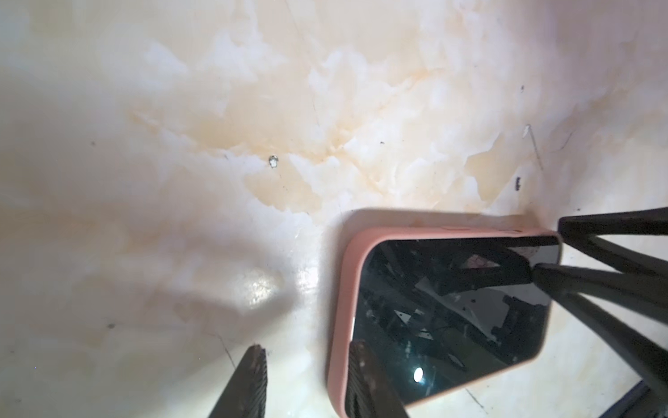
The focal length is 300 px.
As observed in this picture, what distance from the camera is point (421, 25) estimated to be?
0.120m

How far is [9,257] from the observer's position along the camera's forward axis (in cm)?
6.7

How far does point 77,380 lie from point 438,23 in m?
0.170

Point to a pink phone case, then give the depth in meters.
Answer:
[344,309], 0.116 meters

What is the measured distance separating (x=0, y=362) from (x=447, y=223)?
162mm

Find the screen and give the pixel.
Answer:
[452,309]

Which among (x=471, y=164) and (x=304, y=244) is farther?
(x=471, y=164)

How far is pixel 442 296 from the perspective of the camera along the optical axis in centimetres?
13.9

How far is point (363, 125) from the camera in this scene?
0.114 m

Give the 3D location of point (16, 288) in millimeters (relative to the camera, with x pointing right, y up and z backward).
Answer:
(-80, -19, -69)

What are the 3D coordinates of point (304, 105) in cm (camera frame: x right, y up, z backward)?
(-1.1, 3.3, -10.0)

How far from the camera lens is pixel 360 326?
0.383 feet

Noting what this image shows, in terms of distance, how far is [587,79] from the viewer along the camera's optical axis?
19.2 centimetres

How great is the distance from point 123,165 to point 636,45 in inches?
12.18

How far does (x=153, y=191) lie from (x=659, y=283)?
19.2 centimetres

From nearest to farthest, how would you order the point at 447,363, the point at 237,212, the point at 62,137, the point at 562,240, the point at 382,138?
the point at 62,137
the point at 237,212
the point at 382,138
the point at 447,363
the point at 562,240

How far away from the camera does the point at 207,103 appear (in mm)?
84

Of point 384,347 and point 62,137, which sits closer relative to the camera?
point 62,137

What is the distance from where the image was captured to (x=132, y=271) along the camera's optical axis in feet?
0.270
